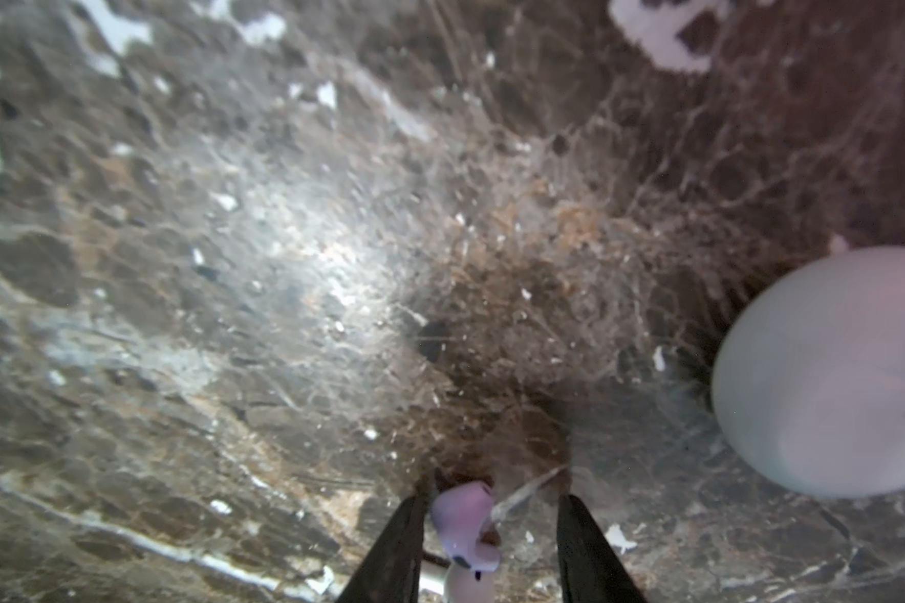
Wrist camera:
Tell me the distance from the viewpoint to the lilac earbud @ 462,508. Reply in plain English.

The picture puts the lilac earbud @ 462,508 at a depth of 92 millimeters.

How much do the fingers need to go left or right to get in line with the lilac earbud @ 462,508? Reply in plain English.

Seen from the wrist camera, the lilac earbud @ 462,508 is offset from the fingertips by 7 millimeters to the left.

